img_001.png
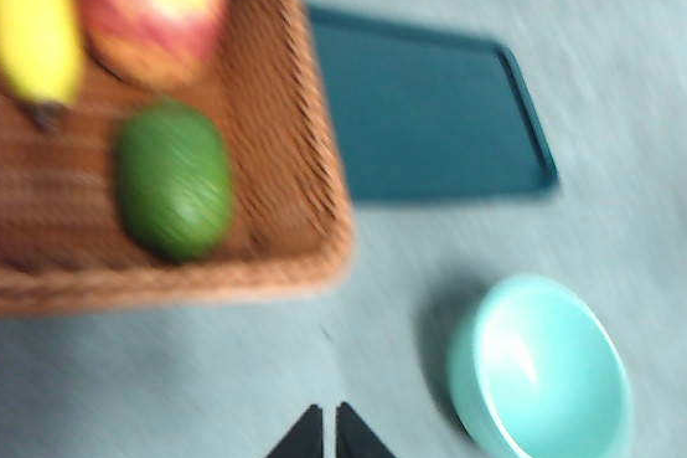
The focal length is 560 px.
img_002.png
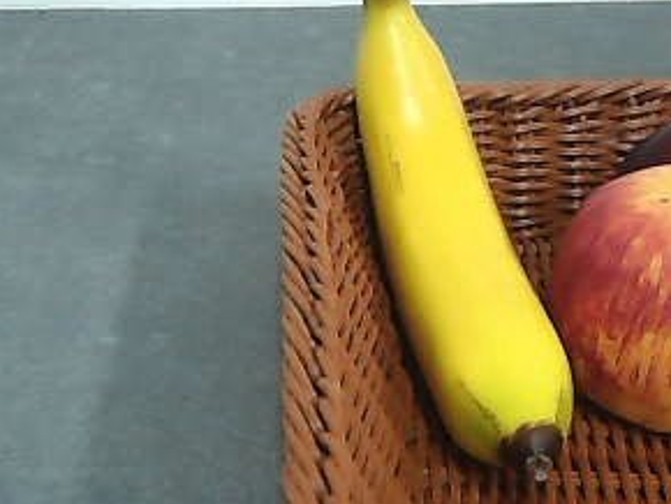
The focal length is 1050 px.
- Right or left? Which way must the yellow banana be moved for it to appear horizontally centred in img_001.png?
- right
